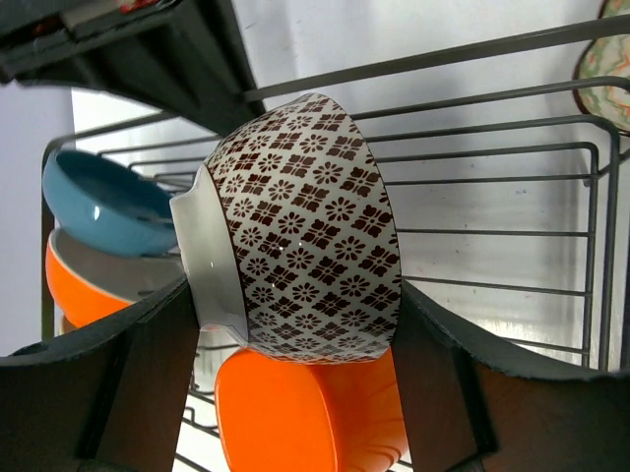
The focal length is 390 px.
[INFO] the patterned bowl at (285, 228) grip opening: 68 millimeters
